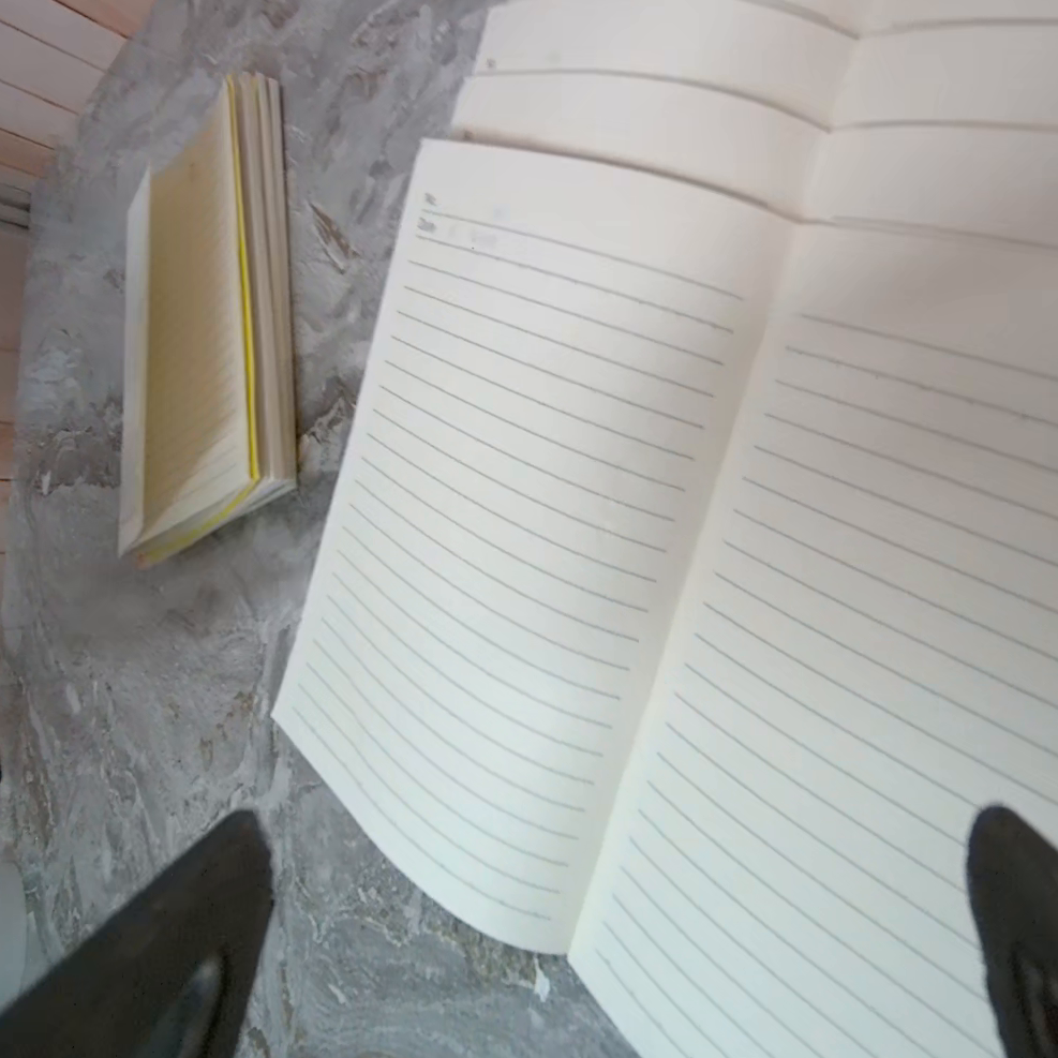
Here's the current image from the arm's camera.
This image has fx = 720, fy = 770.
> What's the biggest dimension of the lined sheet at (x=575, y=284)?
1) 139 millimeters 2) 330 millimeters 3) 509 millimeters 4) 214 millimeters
4
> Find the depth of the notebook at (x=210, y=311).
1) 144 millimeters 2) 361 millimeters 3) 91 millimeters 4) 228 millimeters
2
